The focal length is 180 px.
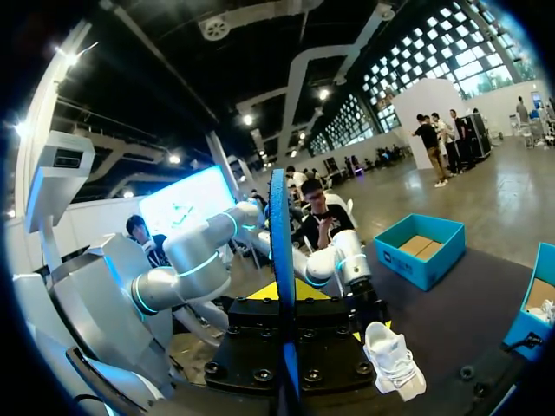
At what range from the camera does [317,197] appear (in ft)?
5.030

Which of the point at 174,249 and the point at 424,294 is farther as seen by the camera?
the point at 424,294

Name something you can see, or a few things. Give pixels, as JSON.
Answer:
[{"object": "insole", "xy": [280, 251]}]

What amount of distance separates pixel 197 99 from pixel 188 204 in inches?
150.09

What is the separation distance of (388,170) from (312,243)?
6.249 meters

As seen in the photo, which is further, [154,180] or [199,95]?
[154,180]

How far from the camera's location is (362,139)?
21.761 feet

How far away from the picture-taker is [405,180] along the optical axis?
468.8 cm

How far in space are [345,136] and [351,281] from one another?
24.061 ft

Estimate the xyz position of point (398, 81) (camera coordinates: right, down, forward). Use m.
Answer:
(3.659, -4.426, 4.130)

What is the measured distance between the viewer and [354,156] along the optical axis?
6830 millimetres

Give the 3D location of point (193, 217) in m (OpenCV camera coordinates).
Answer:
(-1.024, 0.043, 1.759)

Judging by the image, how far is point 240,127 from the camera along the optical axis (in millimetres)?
5809

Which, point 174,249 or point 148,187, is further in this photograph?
point 148,187

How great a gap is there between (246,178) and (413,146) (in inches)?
239.23

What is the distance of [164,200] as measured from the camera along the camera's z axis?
161.1 centimetres

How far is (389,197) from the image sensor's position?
13.272 ft

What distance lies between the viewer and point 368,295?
0.462 metres
